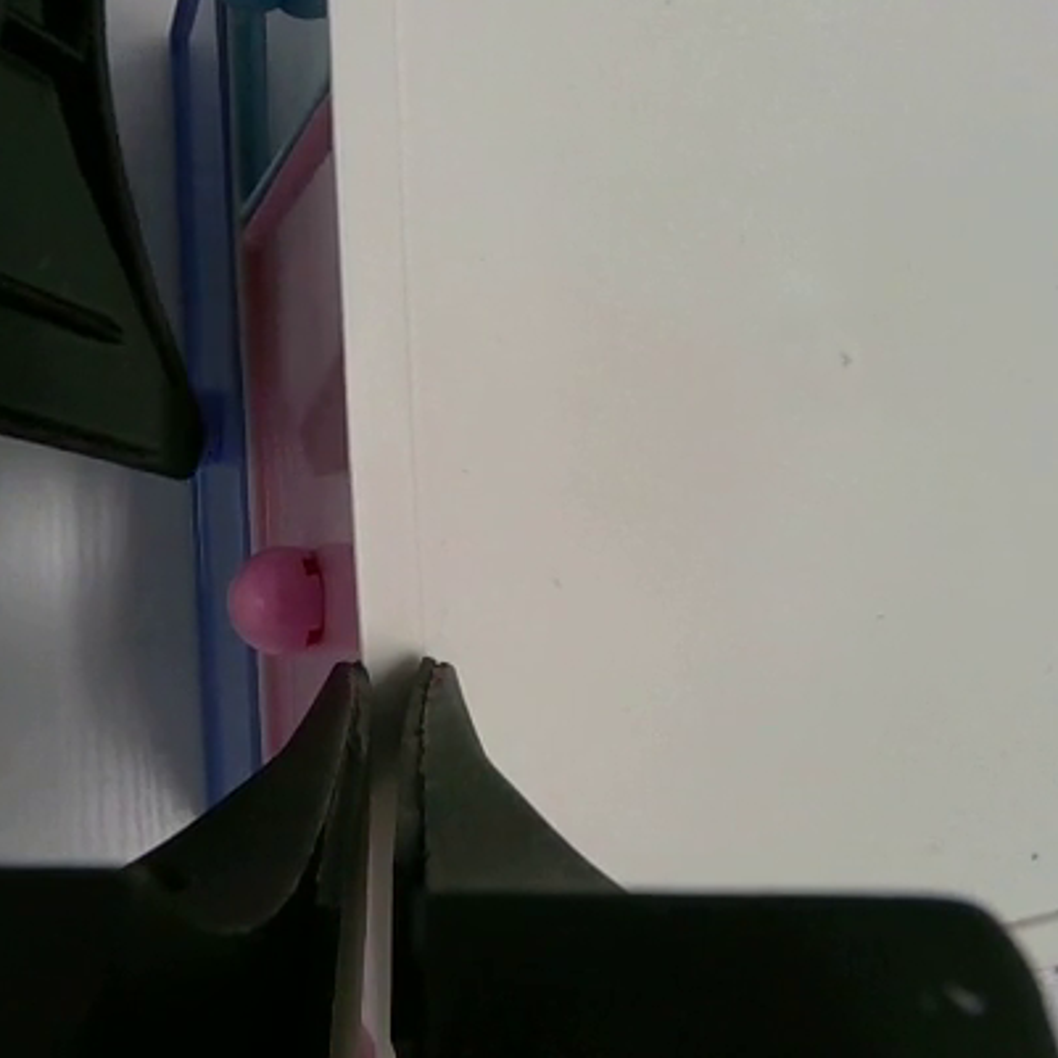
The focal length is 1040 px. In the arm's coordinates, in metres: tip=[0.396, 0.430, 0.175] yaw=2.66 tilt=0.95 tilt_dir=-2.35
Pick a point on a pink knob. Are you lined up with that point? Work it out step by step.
Pink knob: pixel (278, 584)
Where the gripper would land, going straight down: (223, 632)
Offset right in the picture ≈ -0.015 m (measured parallel to the ground, though from here the point appears right of the landing spot)
Offset up in the picture ≈ 0.015 m
Picture right, in the arm's axes = (cos(yaw), sin(yaw)) = (cos(2.66), sin(2.66)) = (-0.886, 0.463)
Picture up, in the arm's axes = (-sin(yaw), cos(yaw)) = (-0.463, -0.886)
Move = offset right × picture right + offset up × picture up = -0.015 × (-0.886, 0.463) + 0.015 × (-0.463, -0.886) = (0.006, -0.020) m
Target = tip + move = (0.396, 0.430) + (0.006, -0.020) = (0.402, 0.410) m
Length of the move = √(0.006² + (-0.020)²) = 0.021 m
Lined up (within 0.02 m)? 0.021 ≥ 0.02, so no
